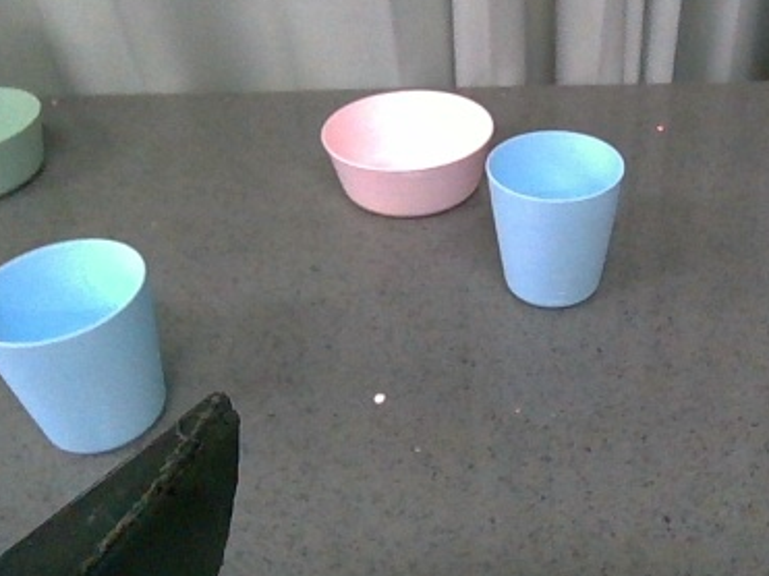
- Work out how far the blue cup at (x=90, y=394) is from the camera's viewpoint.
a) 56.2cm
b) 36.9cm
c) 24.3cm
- b) 36.9cm
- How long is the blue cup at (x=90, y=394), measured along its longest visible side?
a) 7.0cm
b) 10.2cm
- b) 10.2cm
